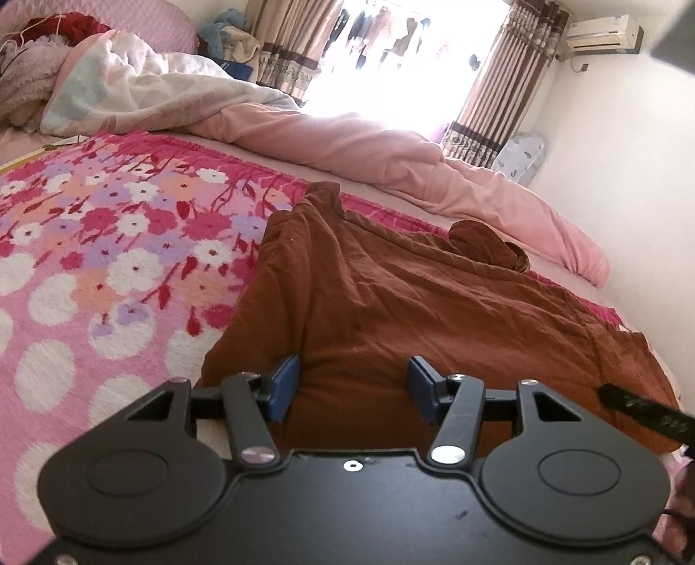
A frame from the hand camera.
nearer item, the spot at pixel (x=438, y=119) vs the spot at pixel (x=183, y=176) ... the spot at pixel (x=183, y=176)
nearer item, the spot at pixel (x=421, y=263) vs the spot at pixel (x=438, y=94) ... the spot at pixel (x=421, y=263)
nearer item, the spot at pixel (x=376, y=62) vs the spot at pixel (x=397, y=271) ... the spot at pixel (x=397, y=271)
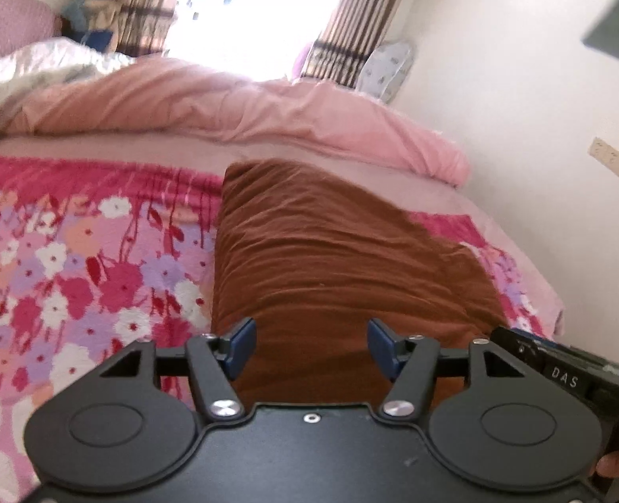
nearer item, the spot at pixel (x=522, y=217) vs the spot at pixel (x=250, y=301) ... the spot at pixel (x=250, y=301)
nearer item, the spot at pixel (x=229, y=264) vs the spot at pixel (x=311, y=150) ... the spot at pixel (x=229, y=264)
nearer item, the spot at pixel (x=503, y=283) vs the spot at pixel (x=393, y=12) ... the spot at pixel (x=503, y=283)
